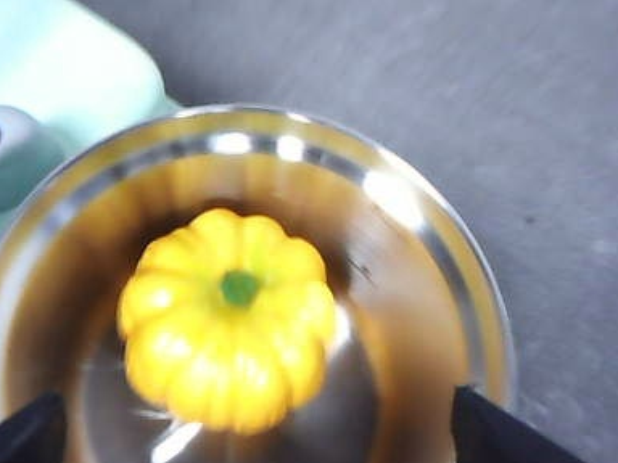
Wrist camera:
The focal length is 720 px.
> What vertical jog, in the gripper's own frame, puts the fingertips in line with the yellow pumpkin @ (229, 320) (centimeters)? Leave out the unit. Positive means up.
-4.1
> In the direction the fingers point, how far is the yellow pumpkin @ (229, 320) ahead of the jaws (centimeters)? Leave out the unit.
11.4
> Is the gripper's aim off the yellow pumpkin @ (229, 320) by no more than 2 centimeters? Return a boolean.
False
